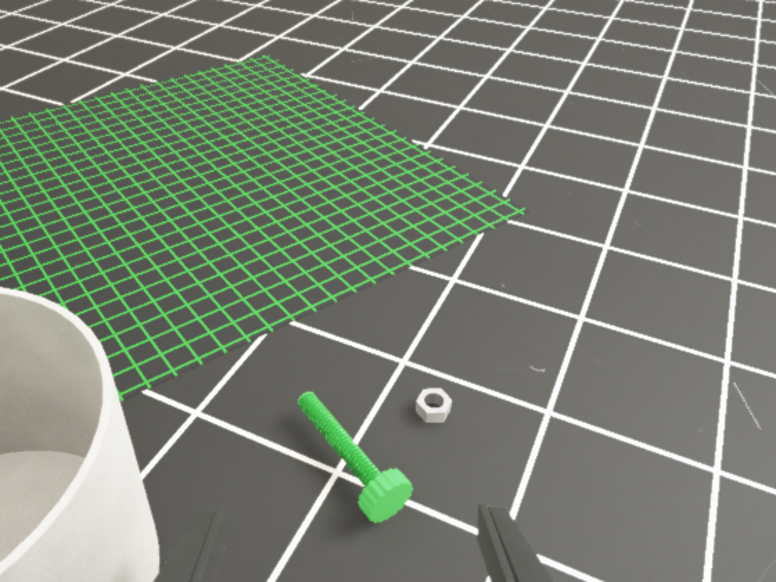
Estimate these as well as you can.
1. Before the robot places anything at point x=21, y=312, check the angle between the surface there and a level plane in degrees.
88 deg.
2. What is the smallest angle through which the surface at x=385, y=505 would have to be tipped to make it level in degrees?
90 deg.
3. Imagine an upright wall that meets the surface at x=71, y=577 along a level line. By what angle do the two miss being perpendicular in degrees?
88 deg.
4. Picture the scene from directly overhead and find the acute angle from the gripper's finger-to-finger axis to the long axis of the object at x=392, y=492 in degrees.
56 deg.
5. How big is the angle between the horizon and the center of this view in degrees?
40 deg.
